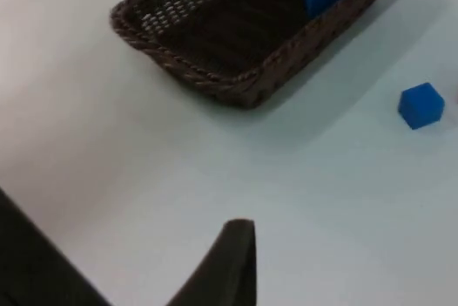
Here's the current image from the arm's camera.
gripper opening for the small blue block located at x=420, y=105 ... 1.6 in
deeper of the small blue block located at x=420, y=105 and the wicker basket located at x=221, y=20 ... the wicker basket
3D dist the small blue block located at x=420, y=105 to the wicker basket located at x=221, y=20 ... 9.9 in
